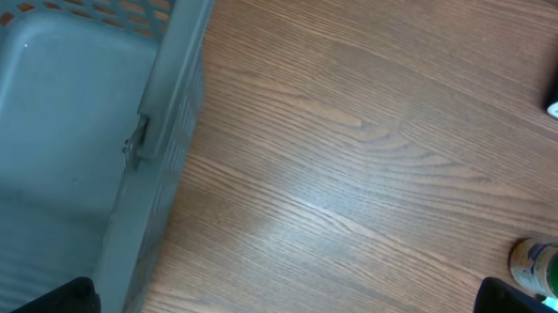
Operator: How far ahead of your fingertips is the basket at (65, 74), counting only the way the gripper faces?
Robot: Approx. 34.6 centimetres.
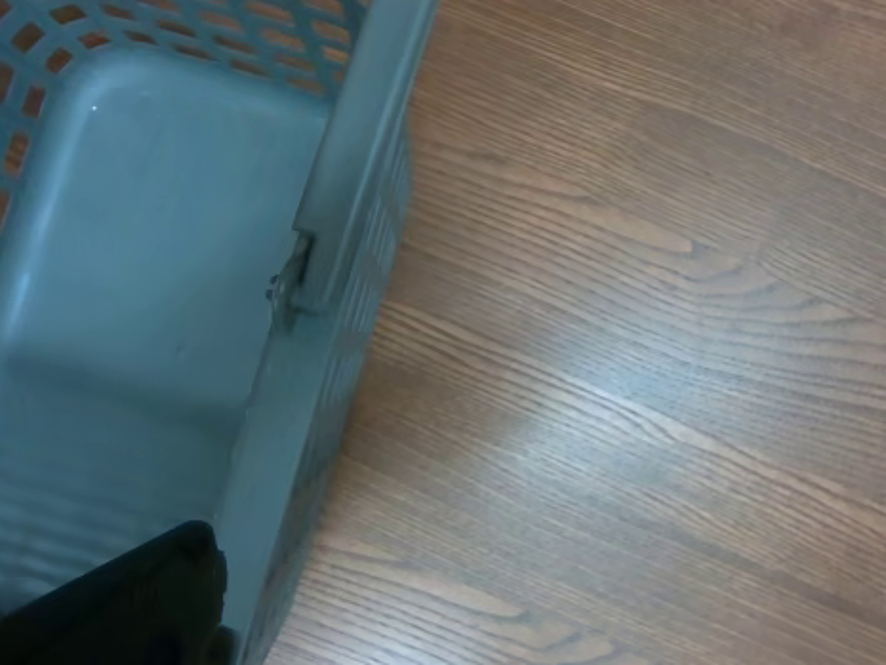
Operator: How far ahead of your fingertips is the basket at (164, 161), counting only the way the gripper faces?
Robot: Approx. 34.6 centimetres.
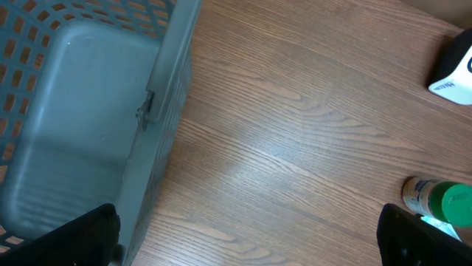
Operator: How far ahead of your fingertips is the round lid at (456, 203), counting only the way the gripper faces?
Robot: Approx. 21.1 centimetres.
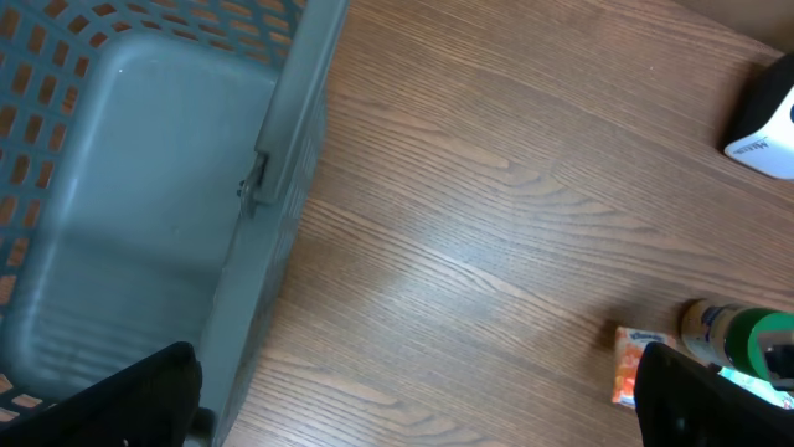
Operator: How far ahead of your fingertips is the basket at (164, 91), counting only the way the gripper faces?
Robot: Approx. 35.4 centimetres.
